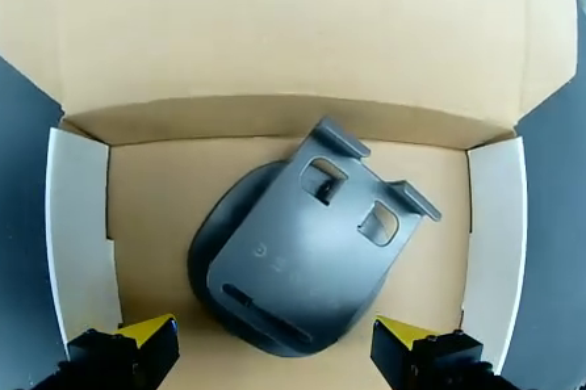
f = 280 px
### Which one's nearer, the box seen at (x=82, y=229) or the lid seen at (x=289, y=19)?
The lid.

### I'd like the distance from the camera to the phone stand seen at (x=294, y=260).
9.7 cm.

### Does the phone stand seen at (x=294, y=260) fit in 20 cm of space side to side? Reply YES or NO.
YES.

